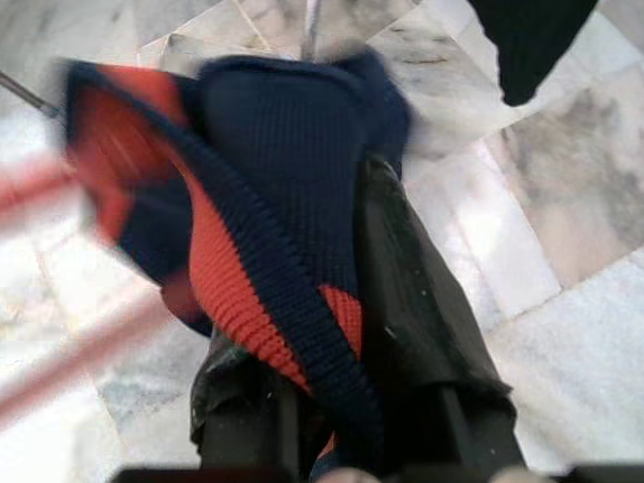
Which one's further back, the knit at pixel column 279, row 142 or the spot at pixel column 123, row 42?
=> spot at pixel column 123, row 42
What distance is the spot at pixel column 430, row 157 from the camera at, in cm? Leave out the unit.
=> 86.9
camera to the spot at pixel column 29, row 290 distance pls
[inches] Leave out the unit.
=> 31.9
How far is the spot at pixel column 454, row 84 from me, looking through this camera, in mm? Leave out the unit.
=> 924
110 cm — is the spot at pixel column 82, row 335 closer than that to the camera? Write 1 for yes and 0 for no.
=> 1
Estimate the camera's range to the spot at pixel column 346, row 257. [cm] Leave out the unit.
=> 6.1
